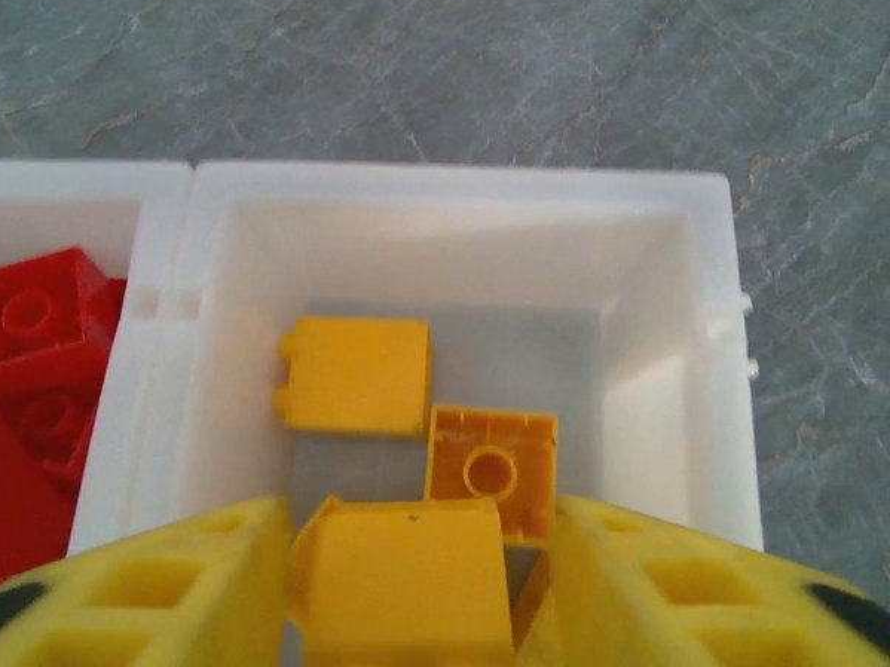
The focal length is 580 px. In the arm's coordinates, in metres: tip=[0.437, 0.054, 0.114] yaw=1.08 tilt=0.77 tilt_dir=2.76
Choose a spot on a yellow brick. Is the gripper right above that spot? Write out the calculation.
Yellow brick: at (403, 571)
Where the gripper would land: (432, 519)
Gap right in the image ≈ -0.004 m
Gap up in the image ≈ -0.009 m
Image right, in the arm's axes = (cos(yaw), sin(yaw)) = (cos(1.08), sin(1.08)) = (0.471, 0.882)
Image up, in the arm's axes = (-sin(yaw), cos(yaw)) = (-0.882, 0.471)
Move = gap right × image right + gap up × image up = -0.004 × (0.471, 0.882) + (-0.009) × (-0.882, 0.471) = (0.006, -0.008) m
New position = tip + move = (0.437, 0.054) + (0.006, -0.008) = (0.443, 0.046) m
Distance to move = √(0.006² + (-0.008)²) = 0.010 m
Lined up (within 0.02 m)? 0.010 < 0.02, so yes
